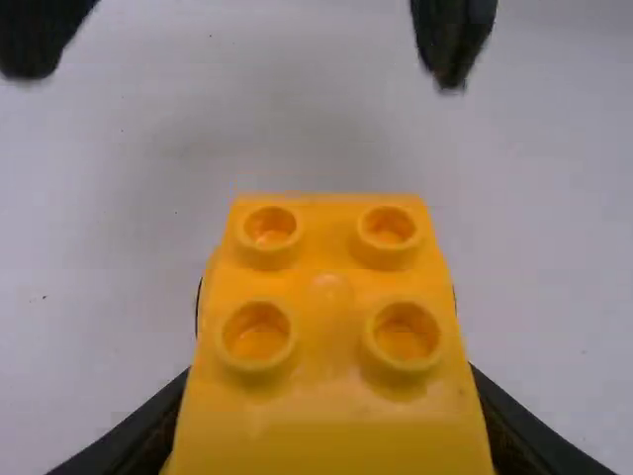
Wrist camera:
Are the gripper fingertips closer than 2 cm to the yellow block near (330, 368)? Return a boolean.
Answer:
False
